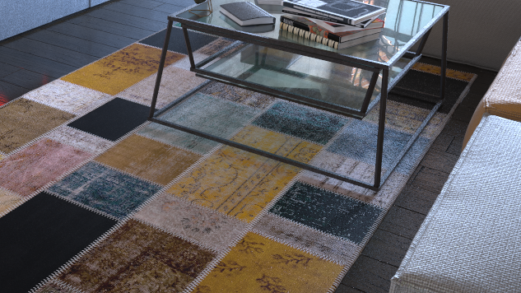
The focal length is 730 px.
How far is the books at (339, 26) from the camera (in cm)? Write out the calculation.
Opposite edges: (311, 21), (384, 22)
Physical size ≈ 23.6 cm
Size in the image = √((384 - 311)² + (22 - 21)²) = 73 px
Distance = focal length × physical size / size in the image = 730 × 23.6 / 73 = 236.0 cm
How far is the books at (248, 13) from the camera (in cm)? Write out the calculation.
Opposite edges: (220, 5), (275, 21)
Physical size ≈ 19.5 cm
Size in the image = √((275 - 220)² + (21 - 5)²) = 57 px
Distance = focal length × physical size / size in the image = 730 × 19.5 / 57 = 249.7 cm
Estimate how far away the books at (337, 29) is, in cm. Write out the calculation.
Opposite edges: (281, 27), (380, 32)
Physical size ≈ 31.8 cm
Size in the image = √((380 - 281)² + (32 - 27)²) = 99 px
Distance = focal length × physical size / size in the image = 730 × 31.8 / 99 = 234.5 cm
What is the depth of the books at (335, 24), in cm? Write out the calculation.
Opposite edges: (281, 11), (384, 13)
Physical size ≈ 33.0 cm
Size in the image = √((384 - 281)² + (13 - 11)²) = 103 px
Distance = focal length × physical size / size in the image = 730 × 33.0 / 103 = 233.9 cm
